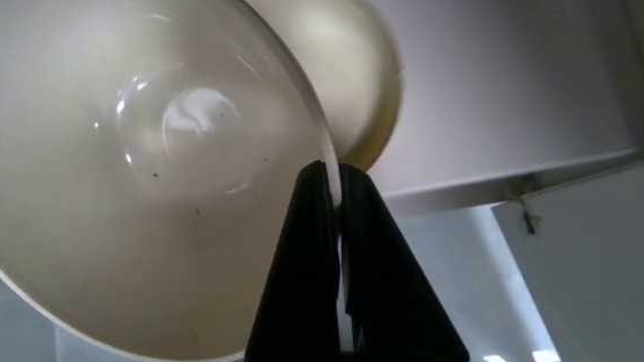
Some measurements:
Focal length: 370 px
Query: please estimate depth for the bowl at (136, 151)
I need it in inches.
Result: 7.8 inches
Query: How far into the scene is the point at (18, 47), counting from the camera? I need it in inches.
Result: 6.3 inches
Query: please estimate depth for the point at (128, 228)
I need it in inches.
Result: 7.6 inches
Query: Depth reading at the point at (425, 191)? I need it in inches.
Result: 8.9 inches
Query: Along the viewing direction, how far away is the point at (515, 0)? I need it in inches.
Result: 9.1 inches
